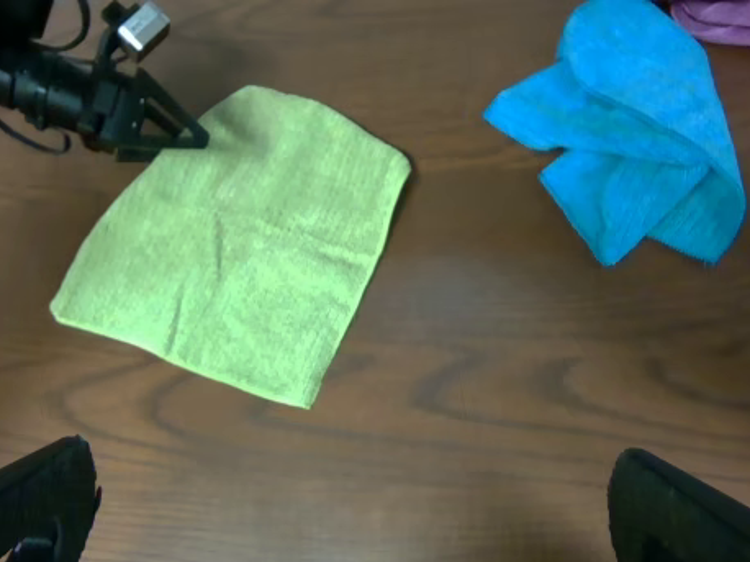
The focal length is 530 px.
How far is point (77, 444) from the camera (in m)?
0.092
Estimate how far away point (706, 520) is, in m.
0.071
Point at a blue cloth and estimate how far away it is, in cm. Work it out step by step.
Position in the image: (621, 105)
Edges: (560, 203), (711, 83)
Size in the image = √((711 - 560)² + (203 - 83)²) = 193 px
Actual size ≈ 16.7 cm
Depth = focal length × actual size / size in the image = 530 × 16.7 / 193 = 45.9 cm
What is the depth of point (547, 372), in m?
0.402
